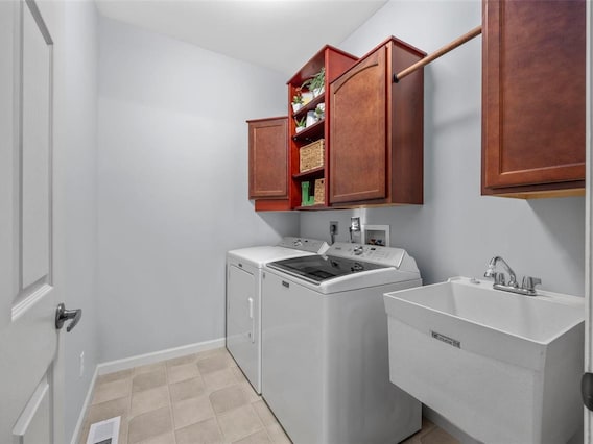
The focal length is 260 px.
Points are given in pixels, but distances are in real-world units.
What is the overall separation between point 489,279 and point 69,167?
224 cm

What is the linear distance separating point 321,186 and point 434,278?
3.46 feet

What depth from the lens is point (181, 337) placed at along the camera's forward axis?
235 cm

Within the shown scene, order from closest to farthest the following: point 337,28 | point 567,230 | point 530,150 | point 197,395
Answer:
point 530,150
point 567,230
point 197,395
point 337,28

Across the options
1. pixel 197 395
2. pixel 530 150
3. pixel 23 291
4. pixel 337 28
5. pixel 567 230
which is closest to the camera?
pixel 23 291

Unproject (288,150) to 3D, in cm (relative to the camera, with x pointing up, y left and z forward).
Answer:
(67, 8, 242)

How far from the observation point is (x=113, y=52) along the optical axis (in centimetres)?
207

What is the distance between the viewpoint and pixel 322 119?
203 centimetres

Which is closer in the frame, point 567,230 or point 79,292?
point 567,230

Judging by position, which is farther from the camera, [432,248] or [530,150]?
[432,248]

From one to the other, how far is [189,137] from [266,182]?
2.73 feet

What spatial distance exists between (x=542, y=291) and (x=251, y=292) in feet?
5.36

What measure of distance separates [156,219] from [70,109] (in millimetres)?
1126

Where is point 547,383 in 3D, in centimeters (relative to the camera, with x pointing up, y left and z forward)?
(-45, -70, 77)

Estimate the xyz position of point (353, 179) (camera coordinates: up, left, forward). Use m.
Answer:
(0.27, -0.36, 1.70)

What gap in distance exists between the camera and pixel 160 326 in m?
2.27

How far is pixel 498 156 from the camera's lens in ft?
3.33

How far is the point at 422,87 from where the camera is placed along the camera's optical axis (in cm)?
165

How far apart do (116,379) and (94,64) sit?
2.44 m

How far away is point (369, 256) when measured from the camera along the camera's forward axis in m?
1.74

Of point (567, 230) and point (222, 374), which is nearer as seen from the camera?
point (567, 230)

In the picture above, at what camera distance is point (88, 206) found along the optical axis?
1690mm

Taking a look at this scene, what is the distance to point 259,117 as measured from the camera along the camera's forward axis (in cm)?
275
